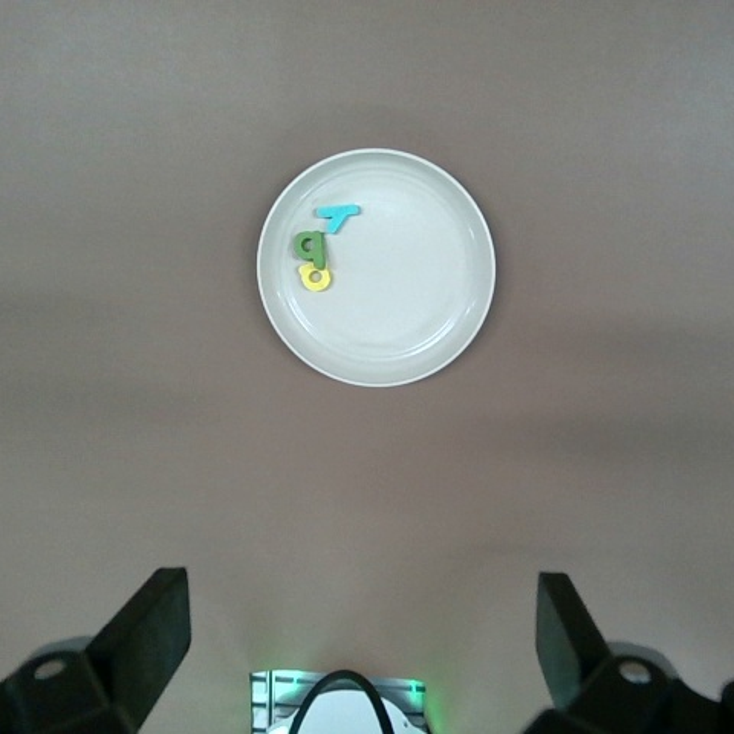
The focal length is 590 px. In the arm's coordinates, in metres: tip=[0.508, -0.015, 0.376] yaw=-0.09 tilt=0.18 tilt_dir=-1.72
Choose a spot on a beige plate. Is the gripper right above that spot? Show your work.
Beige plate: pixel (419, 292)
Where the gripper would land: (394, 312)
Offset right in the image ≈ 0.022 m
Offset up in the image ≈ 0.018 m
Image right, in the arm's axes = (cos(yaw), sin(yaw)) = (cos(-0.09), sin(-0.09)) = (0.996, -0.090)
Image up, in the arm's axes = (-sin(yaw), cos(yaw)) = (0.090, 0.996)
Move = offset right × image right + offset up × image up = 0.022 × (0.996, -0.090) + 0.018 × (0.090, 0.996) = (0.024, 0.016) m
Goal = tip + move = (0.508, -0.015) + (0.024, 0.016) = (0.532, 0.001) m
Length of the move = √(0.024² + 0.016²) = 0.029 m
Lined up (within 0.02 m)? 0.029 ≥ 0.02, so no
